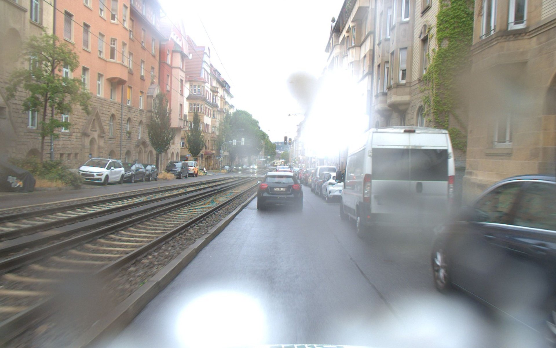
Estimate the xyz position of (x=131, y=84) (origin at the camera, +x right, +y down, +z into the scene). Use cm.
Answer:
(-1574, -858, 4870)

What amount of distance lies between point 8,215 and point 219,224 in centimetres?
563

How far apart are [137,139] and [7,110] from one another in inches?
968

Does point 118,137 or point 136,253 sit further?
point 118,137

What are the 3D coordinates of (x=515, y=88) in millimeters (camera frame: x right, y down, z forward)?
(7173, -2415, 14412)

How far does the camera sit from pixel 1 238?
29.5ft

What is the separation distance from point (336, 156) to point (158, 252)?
5324 centimetres

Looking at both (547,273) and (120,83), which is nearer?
(547,273)

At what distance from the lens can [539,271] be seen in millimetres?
3903

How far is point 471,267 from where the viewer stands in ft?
17.3

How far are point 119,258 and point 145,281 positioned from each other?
2.42 metres

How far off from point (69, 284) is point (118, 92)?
41.7 meters

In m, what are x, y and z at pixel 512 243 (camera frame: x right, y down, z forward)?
(2.18, 0.66, 4.43)

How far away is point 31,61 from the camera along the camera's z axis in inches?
972

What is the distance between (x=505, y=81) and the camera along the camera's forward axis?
46.2 feet

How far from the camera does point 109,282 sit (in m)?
6.28

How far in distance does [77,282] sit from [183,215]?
9826 mm

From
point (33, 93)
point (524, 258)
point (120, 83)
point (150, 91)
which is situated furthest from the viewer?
point (150, 91)

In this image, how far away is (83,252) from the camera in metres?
8.49

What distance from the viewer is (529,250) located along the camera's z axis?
4.11m

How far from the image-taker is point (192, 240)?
973 centimetres

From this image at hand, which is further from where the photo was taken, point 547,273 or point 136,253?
point 136,253

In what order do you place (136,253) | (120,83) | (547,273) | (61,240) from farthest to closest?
1. (120,83)
2. (61,240)
3. (136,253)
4. (547,273)
